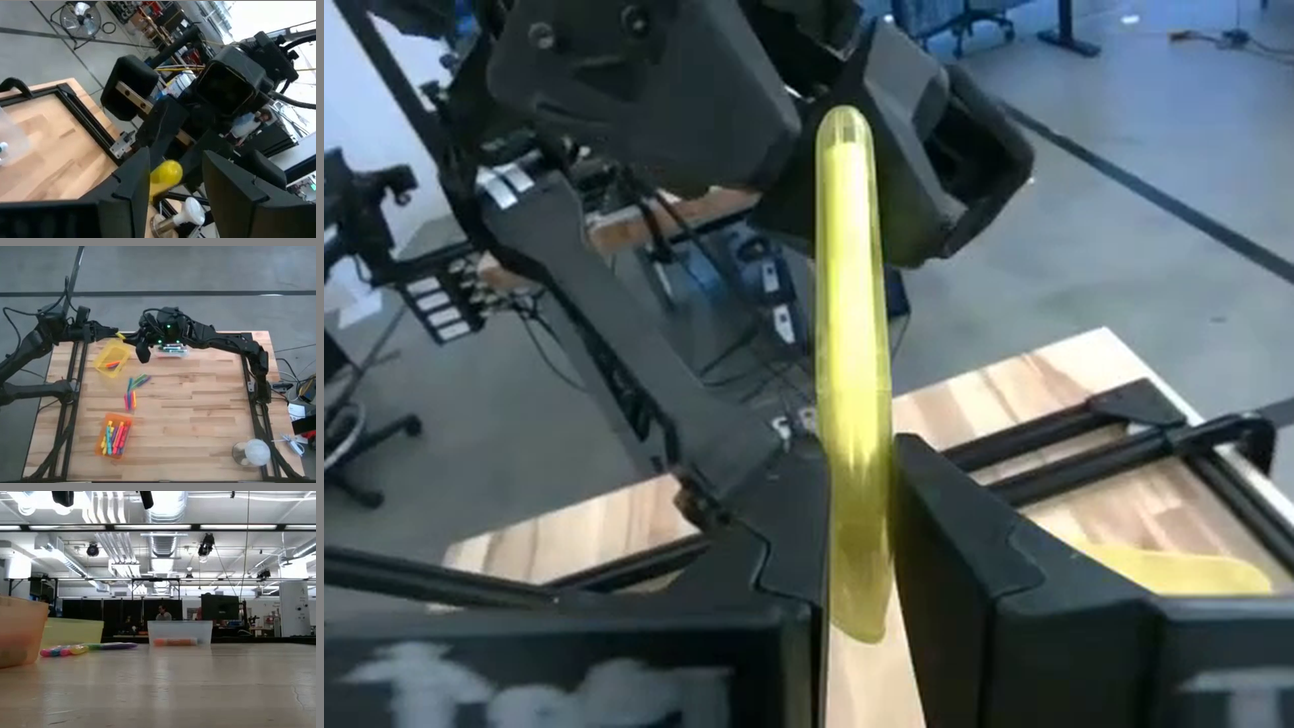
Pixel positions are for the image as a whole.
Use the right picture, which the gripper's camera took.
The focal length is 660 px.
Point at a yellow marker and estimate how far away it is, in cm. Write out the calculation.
Position in the image: (848, 322)
Opposite edges: (841, 105), (863, 641)
Size in pixels = sqrt((863 - 841)**2 + (641 - 105)**2) = 536 px
True size ~ 8.8 cm
Distance = focal length * true size / size in pixels = 660 * 8.8 / 536 = 10.8 cm
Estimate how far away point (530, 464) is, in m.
2.185
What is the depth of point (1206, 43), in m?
3.601
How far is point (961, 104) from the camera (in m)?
0.188
